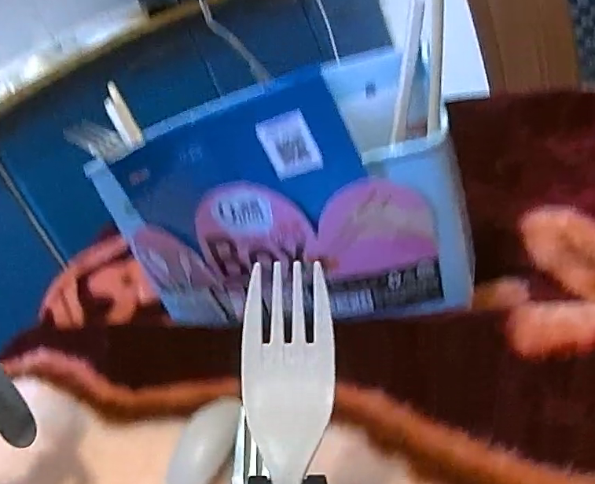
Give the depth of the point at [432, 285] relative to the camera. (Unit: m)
0.221 m

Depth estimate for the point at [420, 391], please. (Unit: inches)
7.2 in

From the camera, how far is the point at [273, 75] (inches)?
43.8 in

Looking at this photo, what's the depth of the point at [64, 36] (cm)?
118.9 cm

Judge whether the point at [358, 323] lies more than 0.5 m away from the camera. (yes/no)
No

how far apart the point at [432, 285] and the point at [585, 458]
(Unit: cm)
10.9 cm

